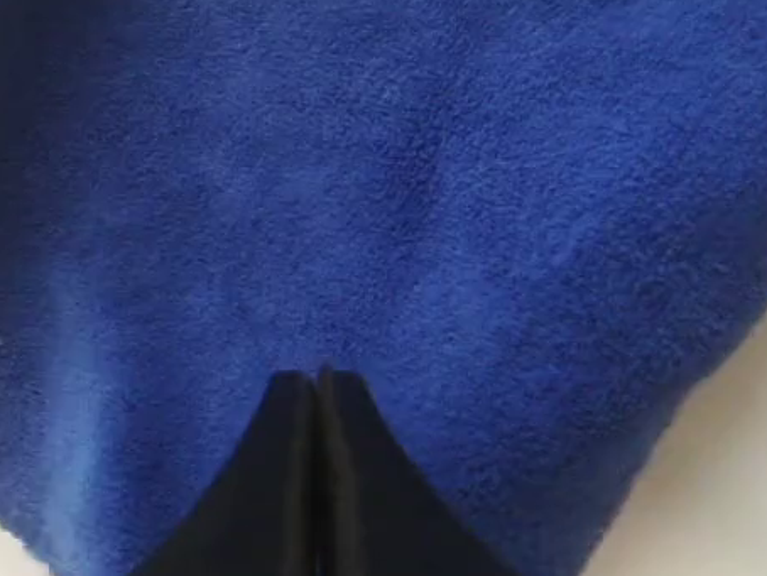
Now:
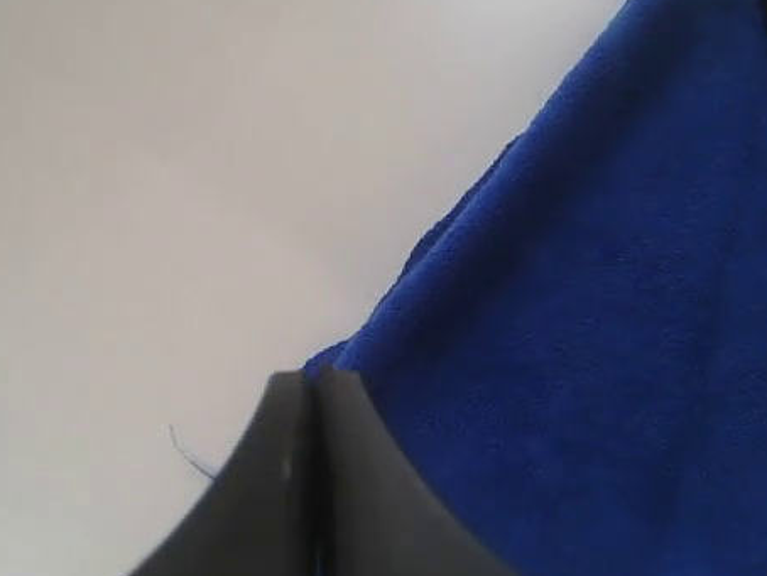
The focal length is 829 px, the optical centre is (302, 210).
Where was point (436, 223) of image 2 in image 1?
out of view
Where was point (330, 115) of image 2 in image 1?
out of view
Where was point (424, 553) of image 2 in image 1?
on the gripper
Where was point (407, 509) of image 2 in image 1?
on the gripper
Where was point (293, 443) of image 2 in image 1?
on the gripper
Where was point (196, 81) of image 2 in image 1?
out of view
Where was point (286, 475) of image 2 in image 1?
on the gripper
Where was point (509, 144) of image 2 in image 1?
out of view
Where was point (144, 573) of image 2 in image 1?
on the gripper
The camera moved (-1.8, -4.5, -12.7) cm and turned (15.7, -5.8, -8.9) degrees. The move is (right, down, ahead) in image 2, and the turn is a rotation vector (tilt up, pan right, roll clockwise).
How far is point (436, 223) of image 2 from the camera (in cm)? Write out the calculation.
Same point in image 1: out of view, so can't triangulate
Depth ≈ 31.5 cm
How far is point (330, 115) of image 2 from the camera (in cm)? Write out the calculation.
Same point in image 1: out of view, so can't triangulate
Depth ≈ 35.5 cm
